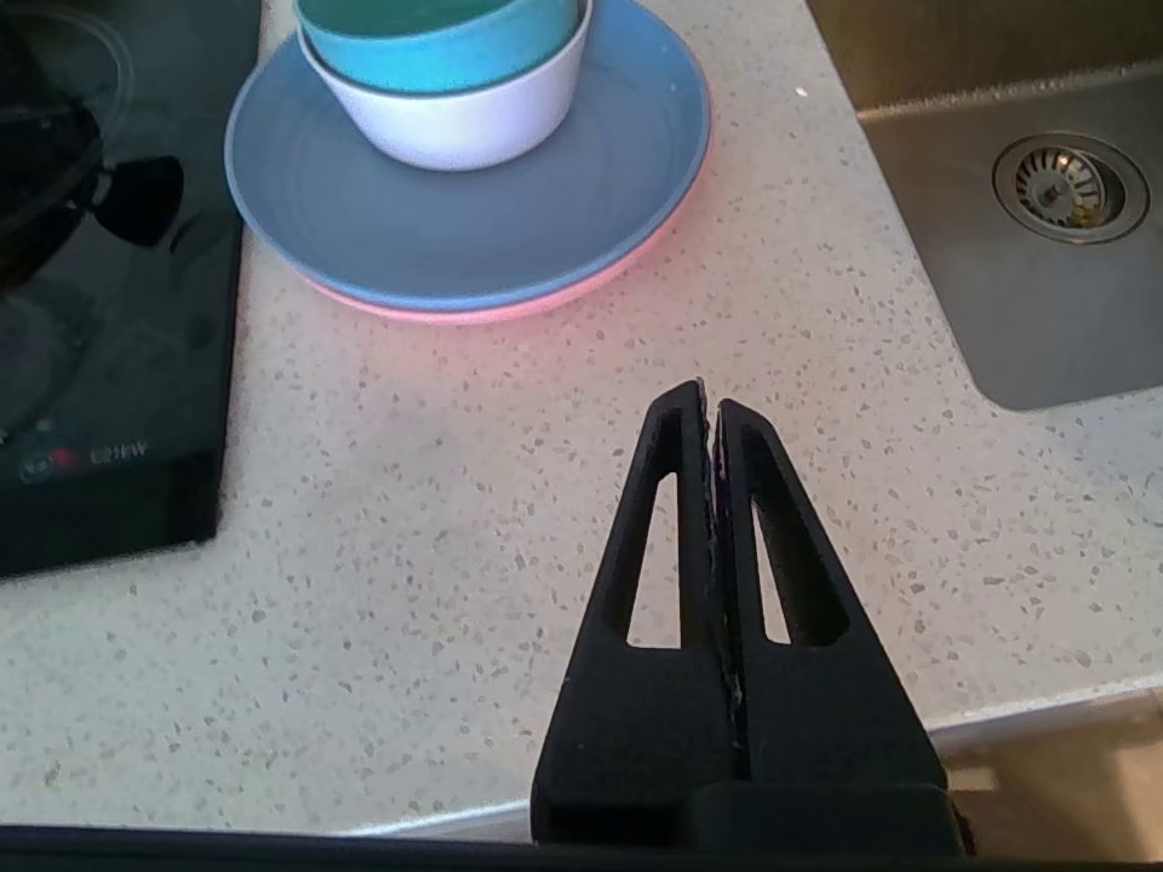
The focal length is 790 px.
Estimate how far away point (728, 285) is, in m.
0.312
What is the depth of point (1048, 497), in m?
0.265
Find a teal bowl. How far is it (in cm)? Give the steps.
Position in the image: (411, 46)
Opposite edges: (313, 47), (561, 47)
Size in pixels = 561 - 313 = 248 px
Physical size ~ 9.1 cm
Depth = focal length * physical size / size in pixels = 790 * 9.1 / 248 = 29.0 cm
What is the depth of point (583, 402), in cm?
29.0
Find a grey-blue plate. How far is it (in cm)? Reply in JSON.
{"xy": [422, 240], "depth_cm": 31.6}
